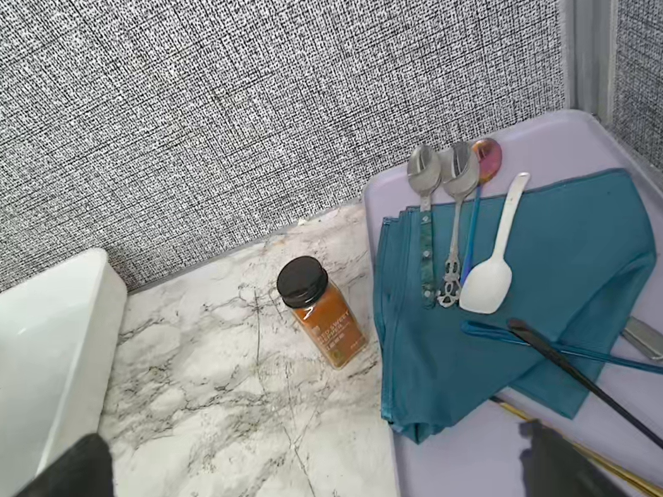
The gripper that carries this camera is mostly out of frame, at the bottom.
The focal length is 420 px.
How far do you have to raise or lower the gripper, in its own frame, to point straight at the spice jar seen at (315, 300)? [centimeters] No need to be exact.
13 centimetres down.
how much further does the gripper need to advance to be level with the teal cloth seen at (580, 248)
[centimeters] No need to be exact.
27 centimetres.
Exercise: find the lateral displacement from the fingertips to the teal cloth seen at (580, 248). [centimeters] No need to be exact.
24 centimetres to the right.
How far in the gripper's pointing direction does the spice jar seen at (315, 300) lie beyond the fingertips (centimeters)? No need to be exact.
23 centimetres.
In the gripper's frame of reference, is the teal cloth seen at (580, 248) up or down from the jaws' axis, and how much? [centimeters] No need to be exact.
10 centimetres down.
